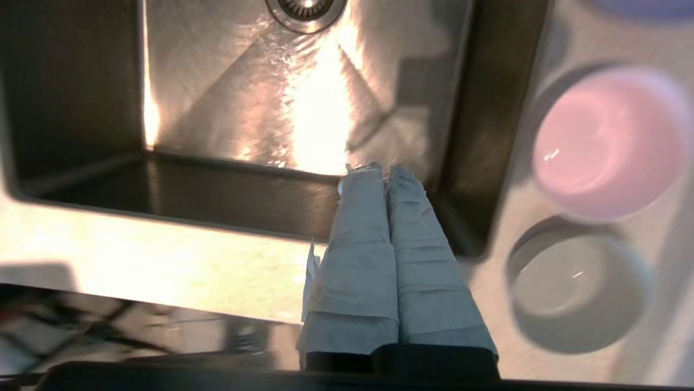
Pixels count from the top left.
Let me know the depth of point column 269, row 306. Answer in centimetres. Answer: Around 37.0 centimetres
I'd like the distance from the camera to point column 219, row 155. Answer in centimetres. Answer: Around 53.6 centimetres
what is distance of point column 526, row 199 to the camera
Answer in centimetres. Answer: Around 33.3 centimetres
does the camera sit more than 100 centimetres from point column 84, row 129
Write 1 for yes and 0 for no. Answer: 0
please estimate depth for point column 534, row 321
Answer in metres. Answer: Around 0.363 metres
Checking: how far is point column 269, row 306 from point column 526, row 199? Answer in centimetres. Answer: Around 28.1 centimetres
